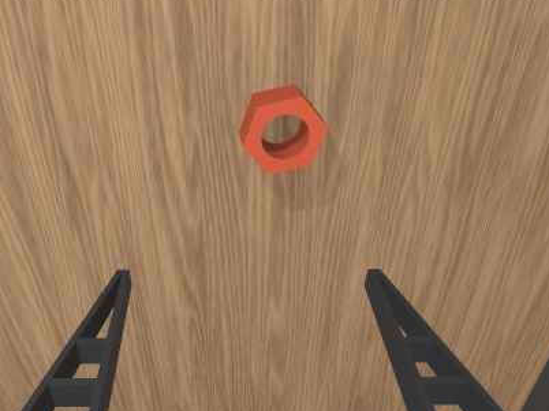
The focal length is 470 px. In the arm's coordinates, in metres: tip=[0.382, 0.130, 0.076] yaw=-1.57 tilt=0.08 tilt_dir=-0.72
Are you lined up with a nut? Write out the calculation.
Nut: at (291, 148)
Going straight down, the gripper lands at: (219, 110)
Error right in the image ≈ 0.038 m
Error up in the image ≈ -0.018 m
Image right, in the arm's axes = (cos(yaw), sin(yaw)) = (cos(-1.57), sin(-1.57)) = (0.001, -1.000)
Image up, in the arm's axes = (-sin(yaw), cos(yaw)) = (1.000, 0.001)
Move = error right × image right + error up × image up = 0.038 × (0.001, -1.000) + (-0.018) × (1.000, 0.001) = (-0.018, -0.038) m
Goal = tip + move = (0.382, 0.130) + (-0.018, -0.038) = (0.364, 0.092) m
Distance to move = √((-0.018)² + (-0.038)²) = 0.042 m
Lined up (within 0.02 m)? 0.042 ≥ 0.02, so no
